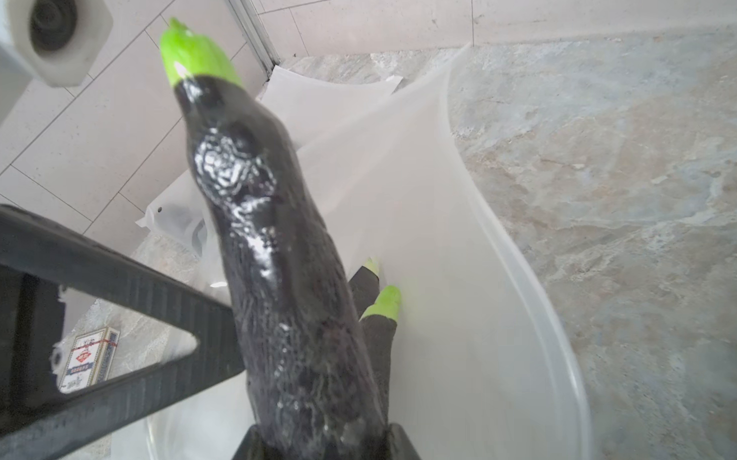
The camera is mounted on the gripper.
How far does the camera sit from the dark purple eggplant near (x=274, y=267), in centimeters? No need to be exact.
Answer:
That's 7 cm.
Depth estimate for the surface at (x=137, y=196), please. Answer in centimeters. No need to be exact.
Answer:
Roughly 54 cm.
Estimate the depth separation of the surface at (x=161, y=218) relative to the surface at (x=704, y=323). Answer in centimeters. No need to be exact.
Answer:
By about 19 cm.
